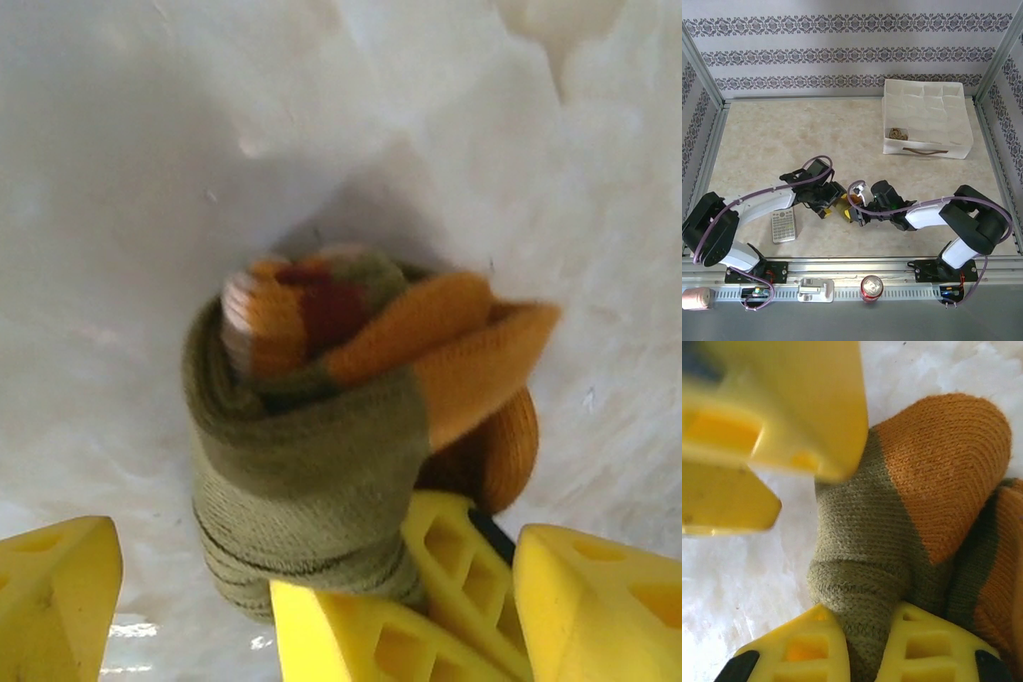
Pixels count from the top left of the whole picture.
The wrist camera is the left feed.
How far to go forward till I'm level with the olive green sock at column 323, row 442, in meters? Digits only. 0.008
